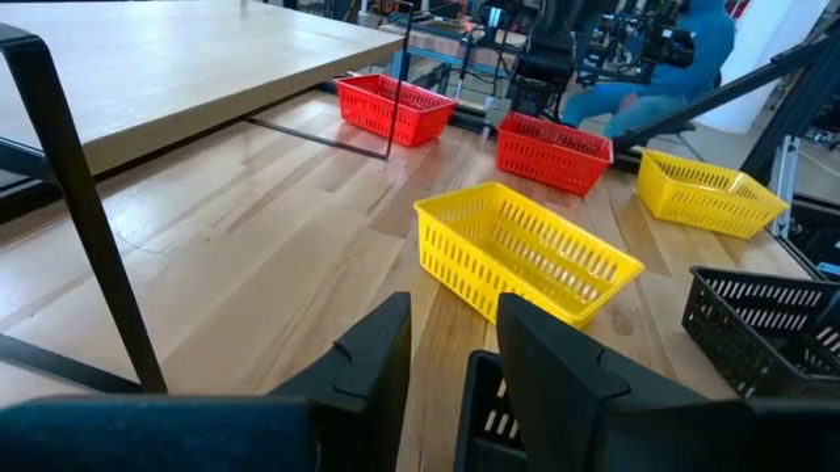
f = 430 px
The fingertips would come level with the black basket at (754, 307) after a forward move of 22.6 cm.
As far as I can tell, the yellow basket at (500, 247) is 40.5 cm from the camera.
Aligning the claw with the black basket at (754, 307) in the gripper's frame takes 27.5 cm to the right and 12.3 cm down.
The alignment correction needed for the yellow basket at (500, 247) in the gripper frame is 6.3 cm to the right and 8.9 cm down.
